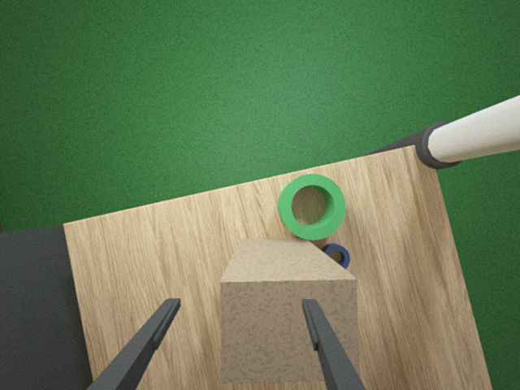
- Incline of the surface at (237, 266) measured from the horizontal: 90 degrees
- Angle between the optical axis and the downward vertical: 2 degrees
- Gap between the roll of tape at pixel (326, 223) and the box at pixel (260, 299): 5 mm
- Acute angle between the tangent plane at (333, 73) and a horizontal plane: 0 degrees
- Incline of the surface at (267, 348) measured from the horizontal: 0 degrees
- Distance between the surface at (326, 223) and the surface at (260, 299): 210 mm
